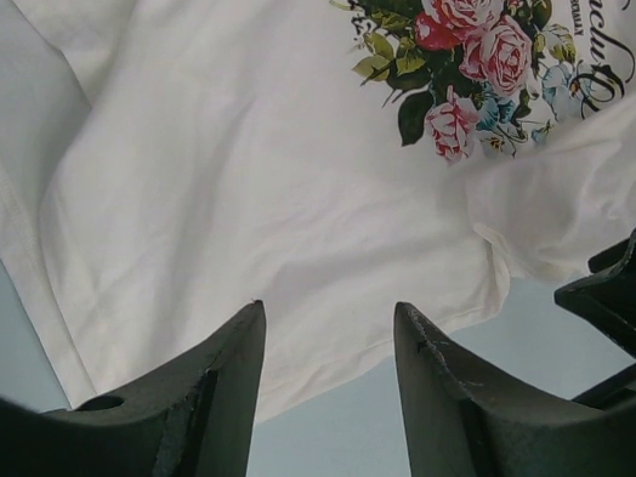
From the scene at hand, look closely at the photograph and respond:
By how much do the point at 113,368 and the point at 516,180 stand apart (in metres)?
0.350

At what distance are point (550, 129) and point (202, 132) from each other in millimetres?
303

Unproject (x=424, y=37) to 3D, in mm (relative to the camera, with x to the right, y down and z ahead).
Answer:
(81, -154, 365)

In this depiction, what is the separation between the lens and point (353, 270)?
0.360 meters

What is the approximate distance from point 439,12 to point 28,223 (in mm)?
324

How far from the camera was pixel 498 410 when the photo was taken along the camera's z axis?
0.218 feet

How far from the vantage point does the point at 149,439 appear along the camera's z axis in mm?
57

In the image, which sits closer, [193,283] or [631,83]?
[193,283]

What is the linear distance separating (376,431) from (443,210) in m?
0.192

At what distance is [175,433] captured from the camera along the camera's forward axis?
0.216 feet

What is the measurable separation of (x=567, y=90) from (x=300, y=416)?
1.198 ft

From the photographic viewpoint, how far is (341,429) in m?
0.375

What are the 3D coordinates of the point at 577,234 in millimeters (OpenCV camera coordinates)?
(244, -3, 436)

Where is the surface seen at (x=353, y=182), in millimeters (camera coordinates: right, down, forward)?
(27, -41, 353)

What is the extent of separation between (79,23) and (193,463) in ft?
0.938

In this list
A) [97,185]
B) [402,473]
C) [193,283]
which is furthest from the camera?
[402,473]

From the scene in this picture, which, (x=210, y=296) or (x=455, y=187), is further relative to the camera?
(x=455, y=187)

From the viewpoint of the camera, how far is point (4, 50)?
0.889 ft

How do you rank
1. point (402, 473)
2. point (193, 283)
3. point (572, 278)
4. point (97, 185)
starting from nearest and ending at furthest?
point (97, 185) → point (193, 283) → point (402, 473) → point (572, 278)

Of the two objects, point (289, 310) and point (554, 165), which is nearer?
point (289, 310)

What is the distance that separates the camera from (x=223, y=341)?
0.109 m

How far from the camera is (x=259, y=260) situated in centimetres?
33.3

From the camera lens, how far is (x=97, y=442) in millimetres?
46
